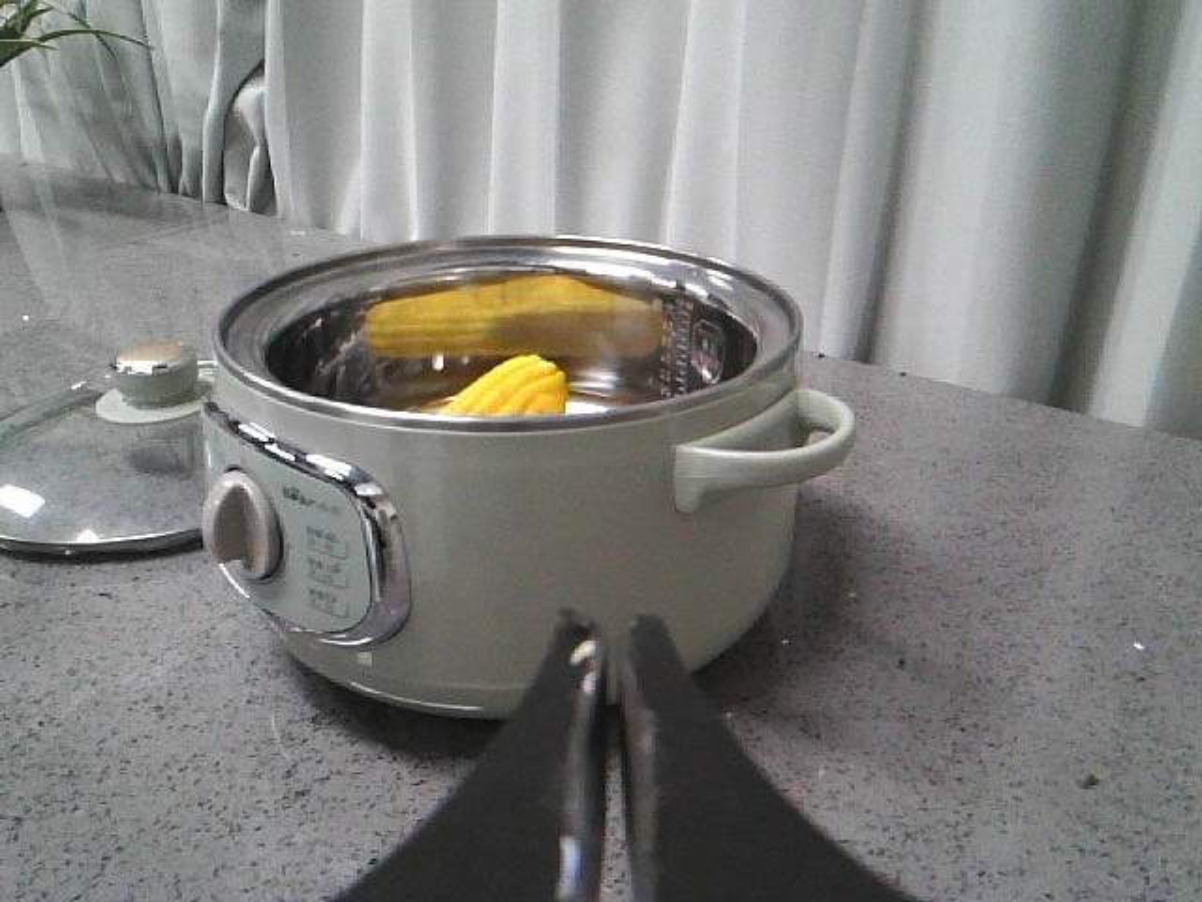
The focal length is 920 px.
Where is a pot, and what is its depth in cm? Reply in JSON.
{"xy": [545, 527], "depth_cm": 29.7}
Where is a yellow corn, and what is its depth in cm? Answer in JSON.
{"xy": [509, 388], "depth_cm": 40.6}
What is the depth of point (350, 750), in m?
0.34
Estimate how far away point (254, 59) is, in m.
1.07
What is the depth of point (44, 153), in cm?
134.0
